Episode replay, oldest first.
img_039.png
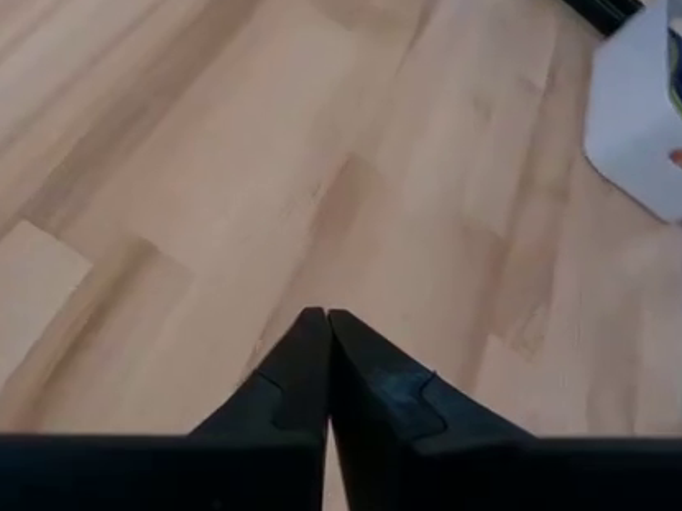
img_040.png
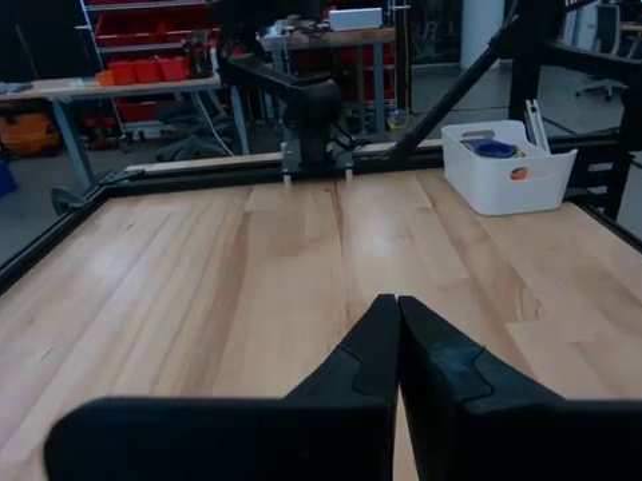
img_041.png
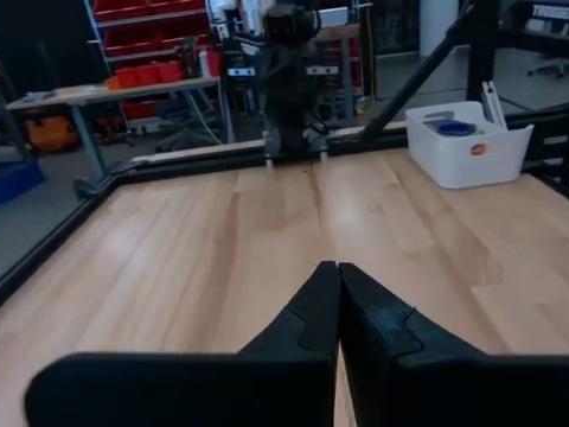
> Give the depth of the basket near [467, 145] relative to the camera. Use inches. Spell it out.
twenty-one inches
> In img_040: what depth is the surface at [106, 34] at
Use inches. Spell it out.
one hundred forty-five inches
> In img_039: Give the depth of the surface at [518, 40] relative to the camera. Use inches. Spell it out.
twenty-one inches
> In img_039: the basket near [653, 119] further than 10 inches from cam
yes
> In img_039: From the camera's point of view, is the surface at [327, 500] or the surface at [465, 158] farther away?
the surface at [465, 158]
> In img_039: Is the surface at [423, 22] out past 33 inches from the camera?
no
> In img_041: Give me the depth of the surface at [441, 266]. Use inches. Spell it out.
sixteen inches
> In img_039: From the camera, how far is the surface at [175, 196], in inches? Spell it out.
eleven inches
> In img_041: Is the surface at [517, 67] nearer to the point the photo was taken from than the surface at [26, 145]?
no
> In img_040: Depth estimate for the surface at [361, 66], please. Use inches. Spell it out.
one hundred twenty-nine inches
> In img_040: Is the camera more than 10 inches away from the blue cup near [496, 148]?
yes
